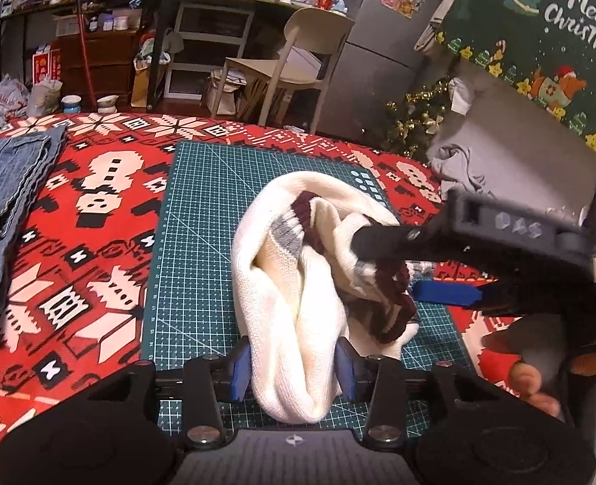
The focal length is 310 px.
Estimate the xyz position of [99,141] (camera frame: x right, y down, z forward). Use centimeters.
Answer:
(-26.9, -14.5, 34.2)

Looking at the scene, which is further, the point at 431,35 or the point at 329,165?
the point at 431,35

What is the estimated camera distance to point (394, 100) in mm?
1685

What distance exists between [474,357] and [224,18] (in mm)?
1996

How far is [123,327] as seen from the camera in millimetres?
189

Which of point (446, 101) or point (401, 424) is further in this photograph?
point (446, 101)

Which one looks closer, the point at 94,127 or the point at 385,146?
the point at 94,127

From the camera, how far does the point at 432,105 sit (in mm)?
1435

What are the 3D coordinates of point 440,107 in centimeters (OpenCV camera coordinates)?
(75.8, -74.4, 142.2)

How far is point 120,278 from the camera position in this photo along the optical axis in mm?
215

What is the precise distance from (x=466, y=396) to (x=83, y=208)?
0.332 metres

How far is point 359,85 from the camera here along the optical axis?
5.240 feet

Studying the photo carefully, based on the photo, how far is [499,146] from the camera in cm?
117.2

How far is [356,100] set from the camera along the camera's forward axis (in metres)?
1.664

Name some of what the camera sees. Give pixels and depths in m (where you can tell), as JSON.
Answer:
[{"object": "white knit sweater", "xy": [296, 314], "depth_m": 0.150}, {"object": "green cutting mat", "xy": [205, 215], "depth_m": 0.296}, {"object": "red patterned tablecloth", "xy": [101, 240], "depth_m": 0.237}, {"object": "chair", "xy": [296, 66]}]

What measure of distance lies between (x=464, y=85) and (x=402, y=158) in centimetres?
108.1

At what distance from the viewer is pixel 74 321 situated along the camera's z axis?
17.5 cm

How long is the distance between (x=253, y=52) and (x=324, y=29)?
86.4 centimetres
